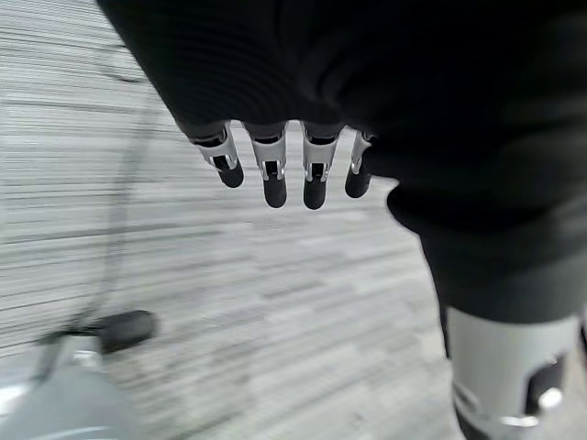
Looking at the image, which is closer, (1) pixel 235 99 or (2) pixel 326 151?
(1) pixel 235 99

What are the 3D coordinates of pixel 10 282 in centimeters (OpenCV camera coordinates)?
(-45.1, 7.1, 44.4)

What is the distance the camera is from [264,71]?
0.067m

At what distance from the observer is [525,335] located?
0.209 feet

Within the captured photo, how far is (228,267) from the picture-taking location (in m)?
0.599

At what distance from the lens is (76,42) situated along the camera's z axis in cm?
54.7

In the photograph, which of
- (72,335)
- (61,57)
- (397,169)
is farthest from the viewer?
(61,57)

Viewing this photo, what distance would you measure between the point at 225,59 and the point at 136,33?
0.018m

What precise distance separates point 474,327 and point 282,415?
624 millimetres

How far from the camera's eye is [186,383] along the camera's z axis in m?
0.525

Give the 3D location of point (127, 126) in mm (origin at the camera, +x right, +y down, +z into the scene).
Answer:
(-335, -216, 562)

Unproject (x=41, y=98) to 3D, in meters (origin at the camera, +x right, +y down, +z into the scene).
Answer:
(-0.457, -0.247, 0.504)

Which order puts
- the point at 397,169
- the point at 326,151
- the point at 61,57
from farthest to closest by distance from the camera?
the point at 61,57
the point at 326,151
the point at 397,169

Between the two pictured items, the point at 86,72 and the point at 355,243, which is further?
the point at 355,243

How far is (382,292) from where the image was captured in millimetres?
761

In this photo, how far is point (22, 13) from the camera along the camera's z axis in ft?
1.684

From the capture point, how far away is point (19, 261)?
454 mm

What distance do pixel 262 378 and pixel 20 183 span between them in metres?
0.551

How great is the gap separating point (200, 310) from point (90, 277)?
0.193 m

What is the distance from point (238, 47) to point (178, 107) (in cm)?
3.4

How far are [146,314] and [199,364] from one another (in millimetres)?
135

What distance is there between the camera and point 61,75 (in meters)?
0.526

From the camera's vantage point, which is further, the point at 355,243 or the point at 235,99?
the point at 355,243
